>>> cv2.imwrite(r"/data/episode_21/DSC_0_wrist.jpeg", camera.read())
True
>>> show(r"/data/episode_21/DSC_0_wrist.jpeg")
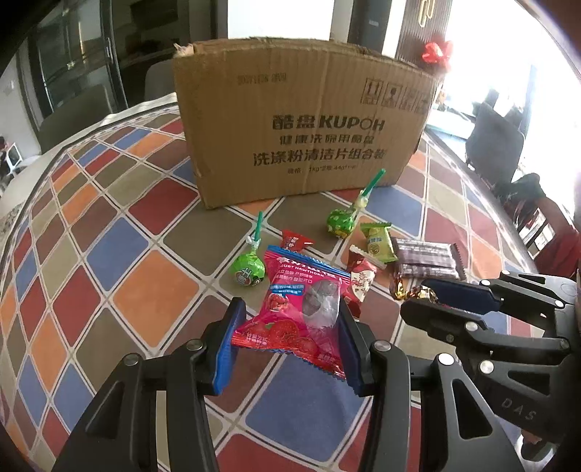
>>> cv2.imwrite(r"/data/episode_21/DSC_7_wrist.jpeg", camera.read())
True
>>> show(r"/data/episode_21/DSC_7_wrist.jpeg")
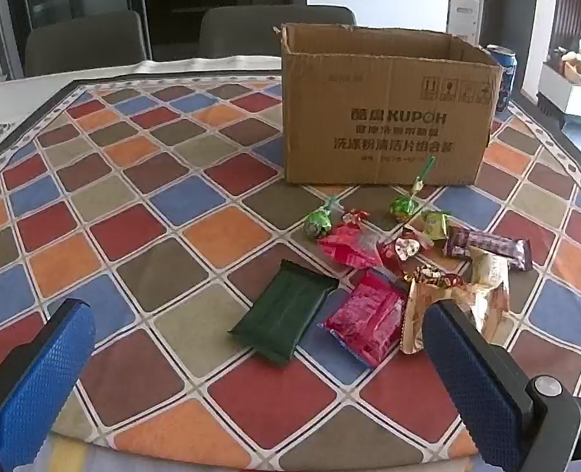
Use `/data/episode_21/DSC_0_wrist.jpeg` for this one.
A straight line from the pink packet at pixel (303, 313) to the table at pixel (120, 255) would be 19.5 centimetres long.
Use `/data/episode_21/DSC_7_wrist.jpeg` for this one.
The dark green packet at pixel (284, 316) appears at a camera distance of 30.4 centimetres.
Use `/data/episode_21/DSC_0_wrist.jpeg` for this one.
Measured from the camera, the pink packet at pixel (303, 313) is 9.9 centimetres away.
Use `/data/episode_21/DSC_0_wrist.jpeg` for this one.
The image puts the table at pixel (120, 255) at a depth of 18.0 centimetres.
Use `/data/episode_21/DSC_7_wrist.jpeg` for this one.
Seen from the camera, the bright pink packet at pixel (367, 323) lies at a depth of 28.9 centimetres.
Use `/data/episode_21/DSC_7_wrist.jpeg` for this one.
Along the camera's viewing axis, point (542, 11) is 202.8 centimetres out.
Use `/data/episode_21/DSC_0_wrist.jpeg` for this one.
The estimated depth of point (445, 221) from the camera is 23.3 centimetres.
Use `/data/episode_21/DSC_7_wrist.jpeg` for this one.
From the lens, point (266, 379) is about 27.1 centimetres away.
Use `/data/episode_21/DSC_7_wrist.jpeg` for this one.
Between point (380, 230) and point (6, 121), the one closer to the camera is point (380, 230).
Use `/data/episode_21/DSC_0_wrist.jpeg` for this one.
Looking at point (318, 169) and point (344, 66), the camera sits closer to point (344, 66).
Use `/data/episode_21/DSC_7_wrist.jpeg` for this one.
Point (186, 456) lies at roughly 22.1 centimetres from the camera.
